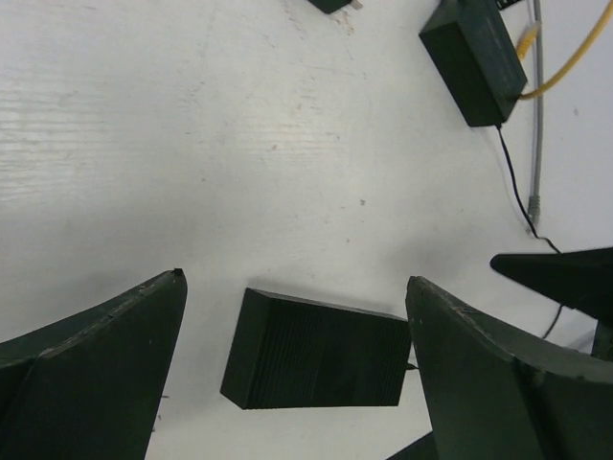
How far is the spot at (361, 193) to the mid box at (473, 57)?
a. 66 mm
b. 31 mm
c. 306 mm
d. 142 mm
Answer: d
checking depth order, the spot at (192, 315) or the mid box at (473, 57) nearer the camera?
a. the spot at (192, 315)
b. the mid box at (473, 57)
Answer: a
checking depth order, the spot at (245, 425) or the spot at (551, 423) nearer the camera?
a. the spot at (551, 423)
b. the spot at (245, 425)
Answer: a
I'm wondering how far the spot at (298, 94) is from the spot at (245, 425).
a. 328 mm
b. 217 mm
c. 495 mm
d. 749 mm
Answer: b
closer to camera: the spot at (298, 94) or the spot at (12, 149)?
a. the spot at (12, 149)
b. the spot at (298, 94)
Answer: a
